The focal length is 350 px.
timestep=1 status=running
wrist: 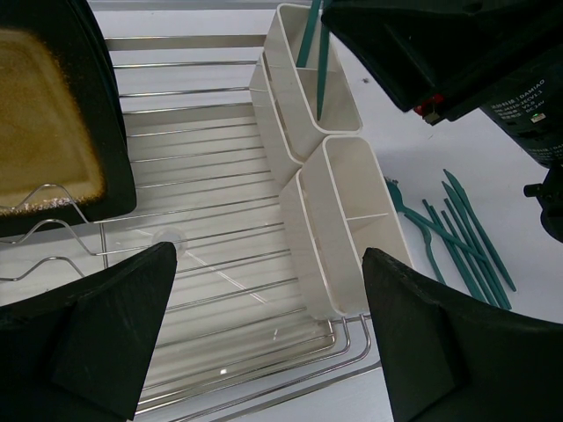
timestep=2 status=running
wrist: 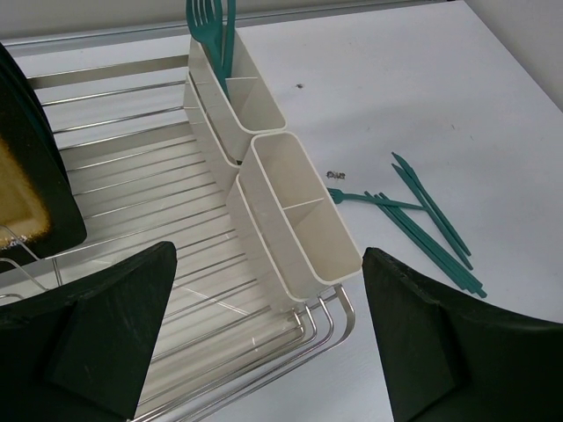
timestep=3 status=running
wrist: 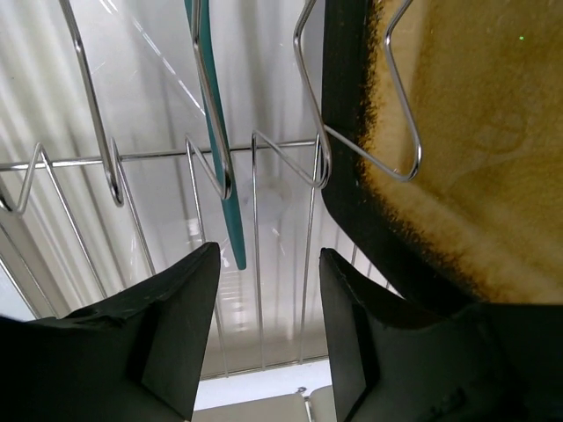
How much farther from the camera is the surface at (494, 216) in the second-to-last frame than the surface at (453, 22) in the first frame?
35.5 centimeters
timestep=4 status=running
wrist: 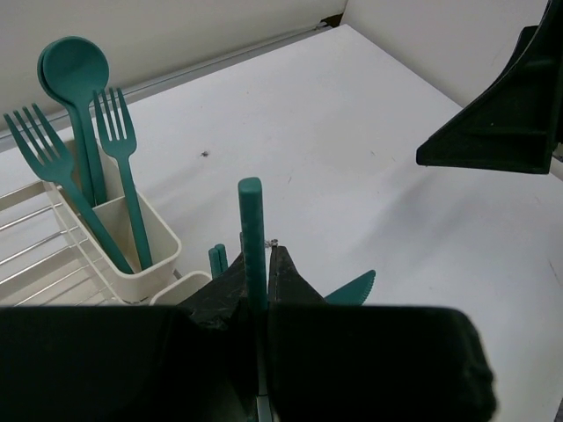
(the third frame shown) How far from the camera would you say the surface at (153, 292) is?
8.9 centimeters
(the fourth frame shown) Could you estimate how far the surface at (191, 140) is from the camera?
51.6 centimeters
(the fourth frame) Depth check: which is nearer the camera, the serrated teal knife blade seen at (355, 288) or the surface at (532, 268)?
The serrated teal knife blade seen at (355, 288)
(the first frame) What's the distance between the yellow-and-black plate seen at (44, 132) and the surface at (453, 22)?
26.1 centimeters
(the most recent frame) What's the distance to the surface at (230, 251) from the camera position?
43.3 centimeters
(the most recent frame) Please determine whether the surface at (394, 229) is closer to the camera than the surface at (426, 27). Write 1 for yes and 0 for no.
1
